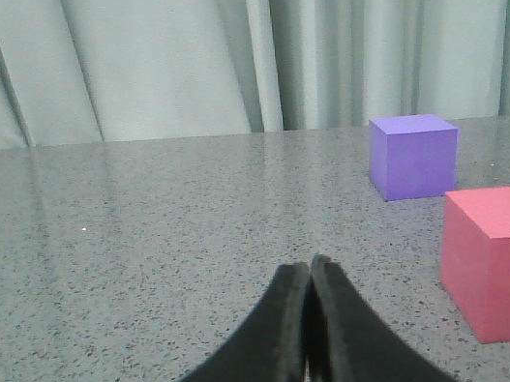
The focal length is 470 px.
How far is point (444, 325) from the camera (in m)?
0.251
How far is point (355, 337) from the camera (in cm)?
8.1
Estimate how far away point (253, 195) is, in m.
0.437
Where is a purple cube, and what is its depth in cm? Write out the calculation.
Pixel: (413, 148)
Endpoints: (370, 157), (455, 157)
Size in the image = 455 - 370 = 85 px
Real size ≈ 7.7 cm
Distance from the camera = focal length × real size / size in the image = 470 × 7.7 / 85 = 42.6 cm
